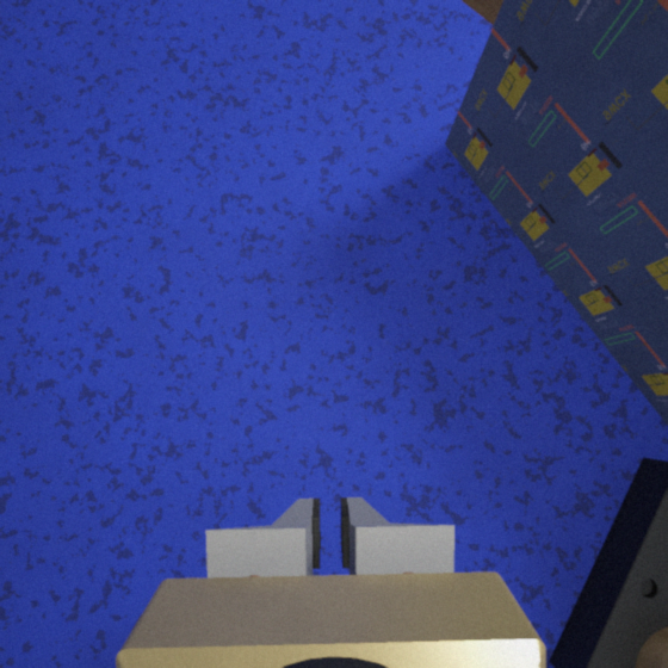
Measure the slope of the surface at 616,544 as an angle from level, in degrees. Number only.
90
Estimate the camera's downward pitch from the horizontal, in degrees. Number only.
80
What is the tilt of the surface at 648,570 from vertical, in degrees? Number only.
90
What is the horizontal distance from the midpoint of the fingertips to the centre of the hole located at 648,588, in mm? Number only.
162
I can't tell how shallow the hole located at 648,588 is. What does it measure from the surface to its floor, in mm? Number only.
4
